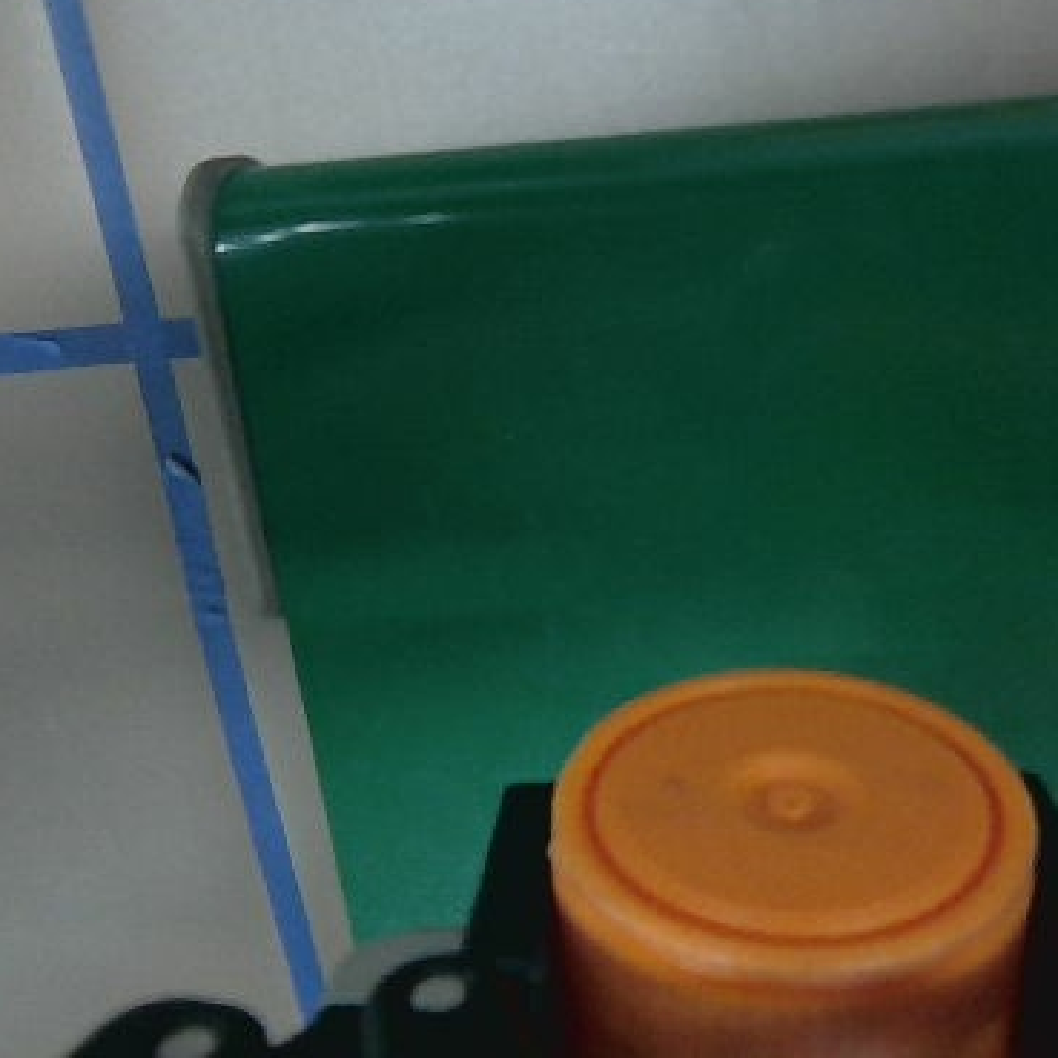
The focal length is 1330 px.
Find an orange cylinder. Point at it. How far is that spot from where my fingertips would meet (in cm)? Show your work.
Where the fingertips would meet: pixel (767, 852), depth ≈ 16.0 cm
Orange cylinder: pixel (792, 855), depth ≈ 12.2 cm
Ahead = object depth − fingertip depth = 12.2 − 16.0 = -3.8 cm
Right of the fingertips ≈ -0.1 cm
Down from the fingertips ≈ -1.3 cm
Distance = √(ahead² + right² + down²) = √((-3.8)² + (-0.1)² + (-1.3)²) = 4.0 cm
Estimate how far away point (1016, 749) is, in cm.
21.1
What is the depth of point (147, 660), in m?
0.34
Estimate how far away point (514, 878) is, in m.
0.12
